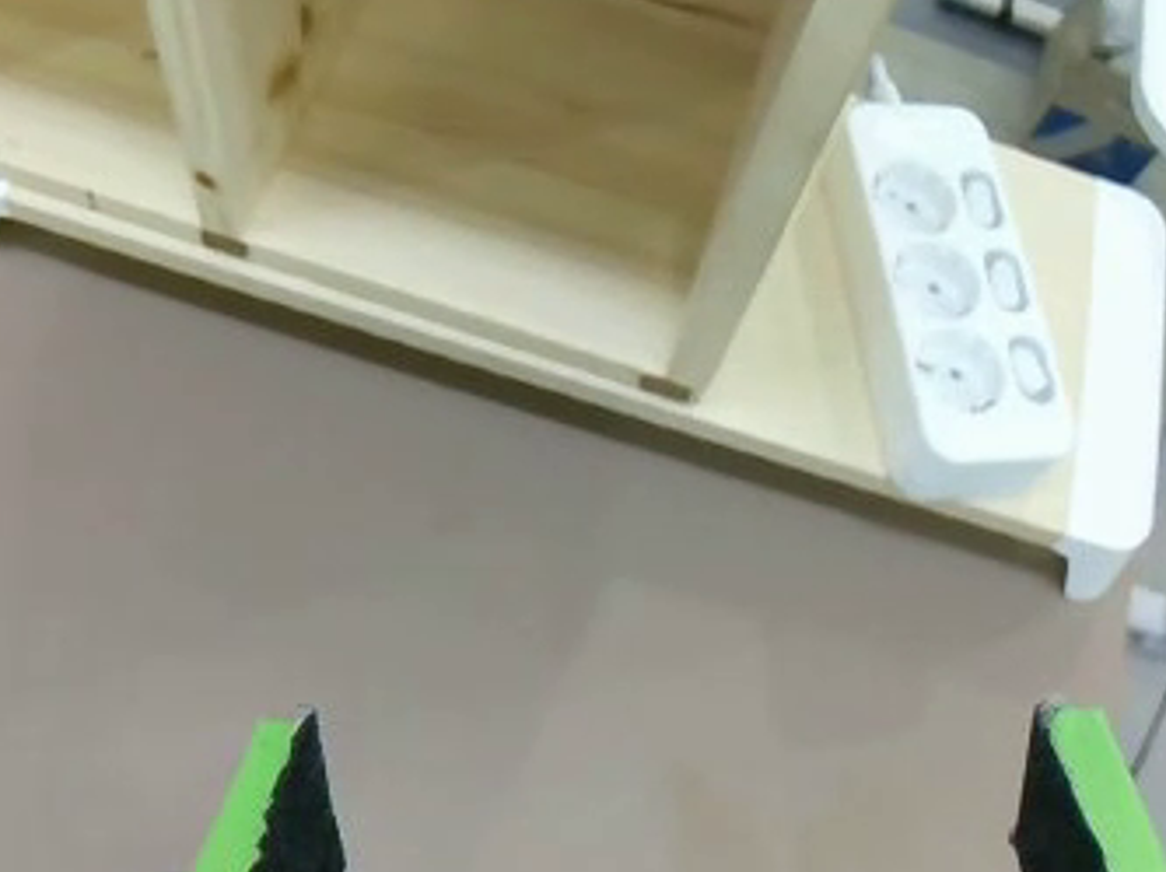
Give me the width of the white power strip, please. In meters, please. About 0.080 metres
How far is the white power strip from me, looking through this camera (meters)? About 0.504 metres
